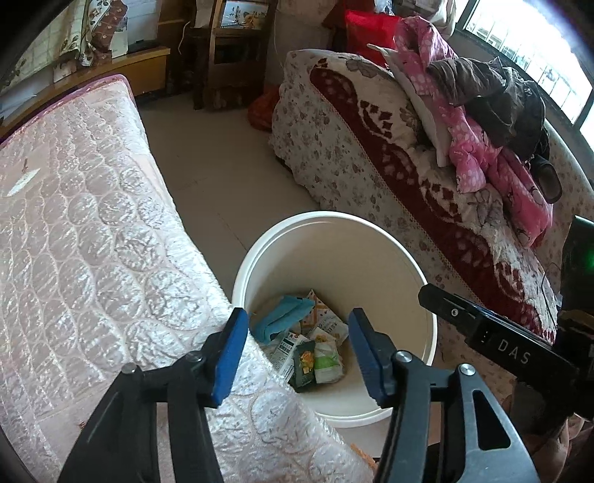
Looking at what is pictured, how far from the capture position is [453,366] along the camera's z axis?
0.55m

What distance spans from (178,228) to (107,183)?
0.304ft

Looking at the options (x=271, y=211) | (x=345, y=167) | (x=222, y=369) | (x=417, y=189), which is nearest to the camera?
(x=222, y=369)

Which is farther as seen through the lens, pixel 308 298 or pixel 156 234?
pixel 308 298

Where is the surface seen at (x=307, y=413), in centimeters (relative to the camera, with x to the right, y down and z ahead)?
(0.6, 8.8, 10.5)

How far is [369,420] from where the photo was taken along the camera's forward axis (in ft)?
0.59

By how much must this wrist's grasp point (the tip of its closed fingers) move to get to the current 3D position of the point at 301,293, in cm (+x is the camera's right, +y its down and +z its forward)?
(1.0, 4.3, 33.1)

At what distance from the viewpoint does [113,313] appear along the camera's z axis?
0.322ft

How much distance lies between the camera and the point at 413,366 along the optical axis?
0.220ft

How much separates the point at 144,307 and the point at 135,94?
140.0 cm

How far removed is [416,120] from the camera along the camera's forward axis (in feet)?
1.46

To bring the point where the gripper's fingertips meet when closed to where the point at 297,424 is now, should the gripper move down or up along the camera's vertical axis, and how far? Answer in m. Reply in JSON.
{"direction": "down", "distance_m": 0.057}

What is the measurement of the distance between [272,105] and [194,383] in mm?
1163

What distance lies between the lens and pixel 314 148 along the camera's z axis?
0.67 meters

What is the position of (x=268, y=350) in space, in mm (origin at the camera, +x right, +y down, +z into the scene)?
(-48, 168, 377)

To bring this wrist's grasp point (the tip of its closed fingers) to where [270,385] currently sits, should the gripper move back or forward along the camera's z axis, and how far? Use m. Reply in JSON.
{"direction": "back", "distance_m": 0.022}

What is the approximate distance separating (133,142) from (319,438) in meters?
0.30

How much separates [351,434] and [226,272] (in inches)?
22.64

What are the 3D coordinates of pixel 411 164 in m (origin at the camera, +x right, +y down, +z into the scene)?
(0.258, -0.202, 0.433)

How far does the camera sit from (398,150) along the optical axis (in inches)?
17.44

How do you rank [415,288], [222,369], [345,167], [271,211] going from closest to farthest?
[222,369] → [415,288] → [345,167] → [271,211]

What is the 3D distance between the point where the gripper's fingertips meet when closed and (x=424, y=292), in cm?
9.9

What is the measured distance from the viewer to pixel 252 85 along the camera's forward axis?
102.4 centimetres

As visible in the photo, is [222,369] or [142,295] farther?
[142,295]

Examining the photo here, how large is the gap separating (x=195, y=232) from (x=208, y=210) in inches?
3.74

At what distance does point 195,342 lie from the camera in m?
0.11

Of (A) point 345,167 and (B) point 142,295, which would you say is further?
(A) point 345,167
